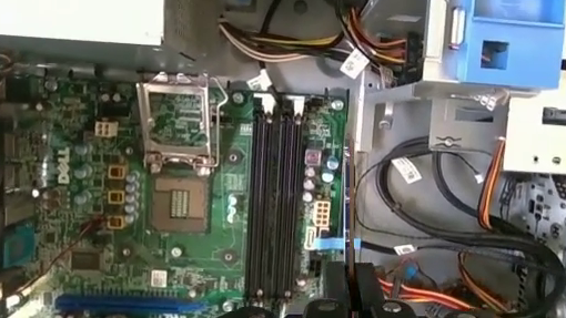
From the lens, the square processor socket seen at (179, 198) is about 0.320 meters away.
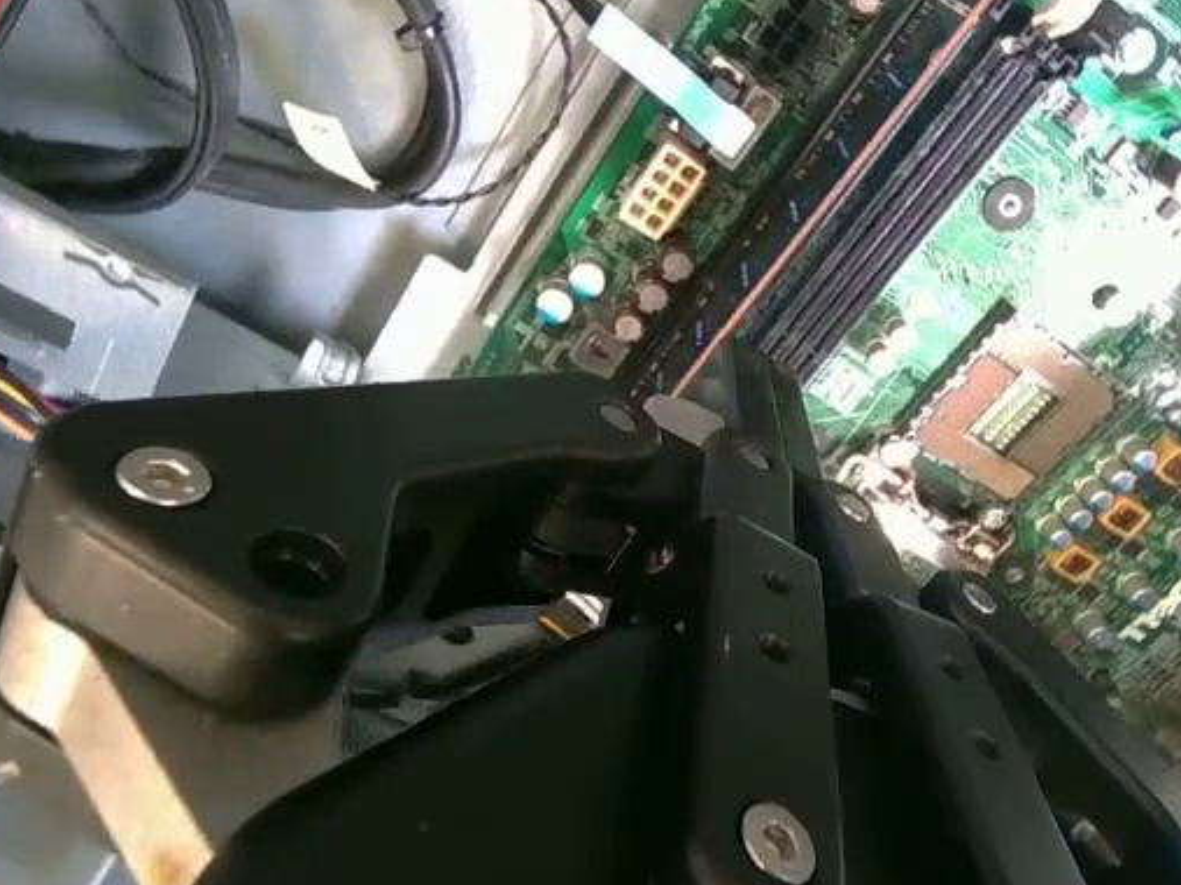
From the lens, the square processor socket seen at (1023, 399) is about 0.228 meters away.
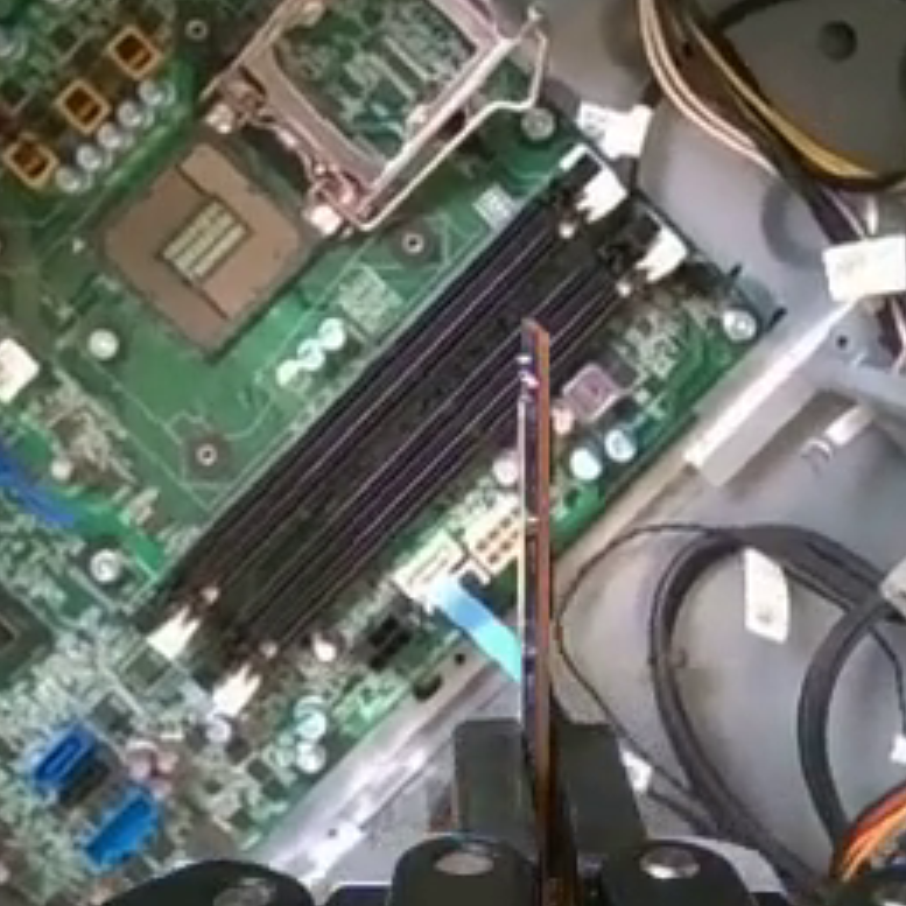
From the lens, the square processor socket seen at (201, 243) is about 0.345 meters away.
